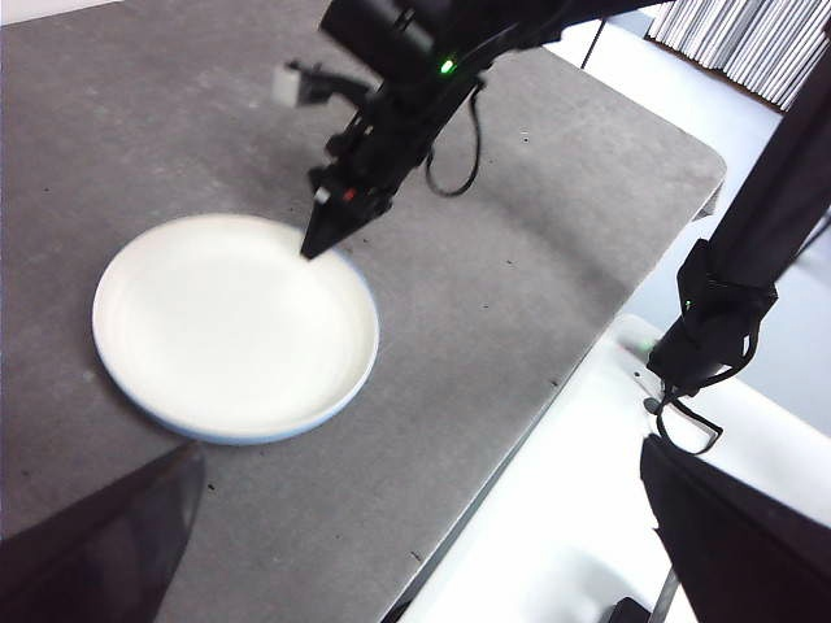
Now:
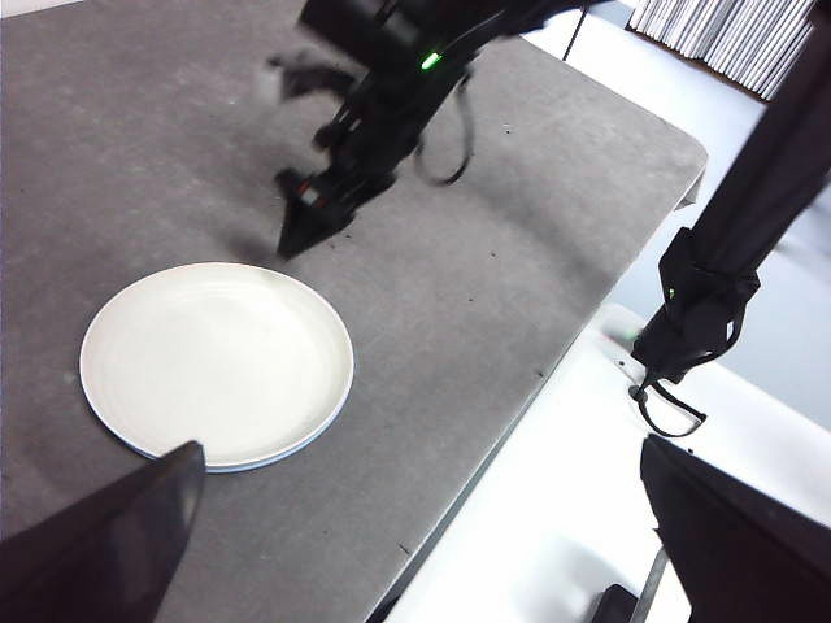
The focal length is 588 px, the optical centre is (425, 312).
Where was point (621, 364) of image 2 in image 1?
[636, 375]
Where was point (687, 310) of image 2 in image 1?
[703, 322]
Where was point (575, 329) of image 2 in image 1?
[591, 338]
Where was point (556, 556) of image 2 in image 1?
[567, 567]
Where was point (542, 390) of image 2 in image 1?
[556, 399]
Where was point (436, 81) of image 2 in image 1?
[458, 89]
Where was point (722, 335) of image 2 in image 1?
[739, 349]
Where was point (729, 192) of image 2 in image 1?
[750, 205]
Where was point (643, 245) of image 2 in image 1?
[660, 256]
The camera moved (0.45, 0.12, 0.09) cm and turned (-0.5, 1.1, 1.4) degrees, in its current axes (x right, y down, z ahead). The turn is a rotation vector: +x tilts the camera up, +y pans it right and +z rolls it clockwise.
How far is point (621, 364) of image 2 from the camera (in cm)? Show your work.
Same point in image 1: (636, 375)
Lens distortion: small
With the camera's turn undone = (636, 375) rotated by (0.5, -1.1, -1.4) degrees = (625, 364)
Parallax in x = 625 - 621 = 4 px, too small to triangulate
Estimated depth: about 60.6 cm
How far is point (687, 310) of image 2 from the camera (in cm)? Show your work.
Same point in image 1: (703, 322)
Lens distortion: small
With the camera's turn undone = (703, 322) rotated by (0.5, -1.1, -1.4) degrees = (689, 310)
Parallax in x = 689 - 687 = 2 px, too small to triangulate
Estimated depth: about 55.0 cm
